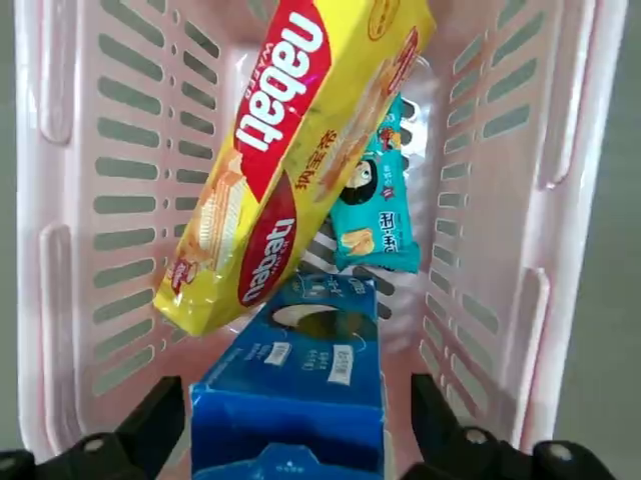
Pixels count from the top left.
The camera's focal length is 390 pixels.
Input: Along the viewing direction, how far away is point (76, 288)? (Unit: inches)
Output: Depth: 6.3 in.
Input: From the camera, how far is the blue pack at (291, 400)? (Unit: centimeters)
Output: Approximately 11.3 cm.
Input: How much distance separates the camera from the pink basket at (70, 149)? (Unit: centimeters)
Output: Looks like 15.0 cm.
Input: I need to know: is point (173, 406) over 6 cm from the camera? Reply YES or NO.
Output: YES
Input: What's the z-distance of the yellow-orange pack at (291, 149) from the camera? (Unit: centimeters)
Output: It's roughly 17.2 cm from the lens.
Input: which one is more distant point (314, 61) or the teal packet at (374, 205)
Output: The teal packet at (374, 205) is deeper.
